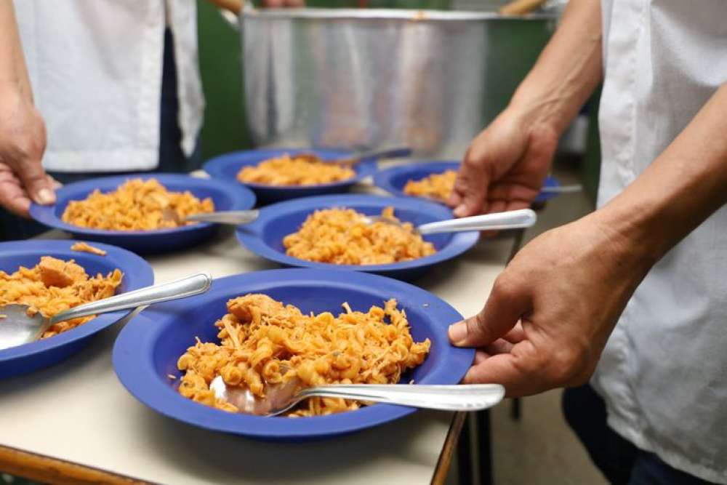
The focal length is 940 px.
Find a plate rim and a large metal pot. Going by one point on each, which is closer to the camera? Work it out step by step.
Plate rim: pixel (260, 428), depth ~ 55.9 cm
Large metal pot: pixel (382, 74), depth ~ 116.8 cm
Comparison: 55.9 < 116.8
Answer: plate rim
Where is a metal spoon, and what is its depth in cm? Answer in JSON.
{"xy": [362, 393], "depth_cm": 59.7}
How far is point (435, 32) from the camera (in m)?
1.138
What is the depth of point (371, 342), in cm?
67.4
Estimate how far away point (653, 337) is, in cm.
80.1
